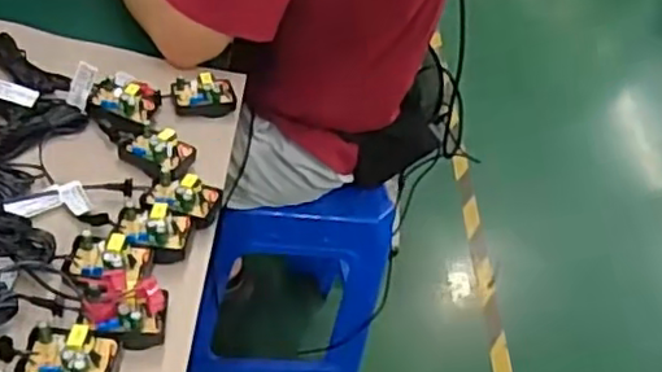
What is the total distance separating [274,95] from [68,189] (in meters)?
0.44

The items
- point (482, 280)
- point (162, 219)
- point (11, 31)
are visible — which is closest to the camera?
point (162, 219)

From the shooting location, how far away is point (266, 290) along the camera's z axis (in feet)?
5.80

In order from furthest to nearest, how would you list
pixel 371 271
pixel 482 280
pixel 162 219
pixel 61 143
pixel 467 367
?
pixel 482 280, pixel 467 367, pixel 371 271, pixel 61 143, pixel 162 219

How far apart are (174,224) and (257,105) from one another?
46.0 cm

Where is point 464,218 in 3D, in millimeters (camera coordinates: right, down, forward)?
(338, 83, 2092)

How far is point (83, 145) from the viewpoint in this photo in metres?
0.65

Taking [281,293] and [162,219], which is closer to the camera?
[162,219]

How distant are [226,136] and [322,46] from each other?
284 mm

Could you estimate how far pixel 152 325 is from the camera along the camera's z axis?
501 millimetres

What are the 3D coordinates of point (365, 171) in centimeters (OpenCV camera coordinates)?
(4.9, -2.2, 118.6)

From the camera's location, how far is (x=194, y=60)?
0.81 metres

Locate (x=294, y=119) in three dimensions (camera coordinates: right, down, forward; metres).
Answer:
(-0.050, -0.087, 1.022)

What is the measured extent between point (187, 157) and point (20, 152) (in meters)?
0.14

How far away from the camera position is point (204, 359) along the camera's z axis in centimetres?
124.8

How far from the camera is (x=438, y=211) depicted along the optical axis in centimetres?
207.6

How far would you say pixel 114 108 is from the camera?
68.3cm

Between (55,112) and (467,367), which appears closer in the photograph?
(55,112)

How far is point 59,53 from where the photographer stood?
28.87 inches

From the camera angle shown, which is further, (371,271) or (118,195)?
(371,271)

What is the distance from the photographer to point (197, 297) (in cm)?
55.9

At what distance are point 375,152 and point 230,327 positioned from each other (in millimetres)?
449

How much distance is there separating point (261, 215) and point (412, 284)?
2.329 feet
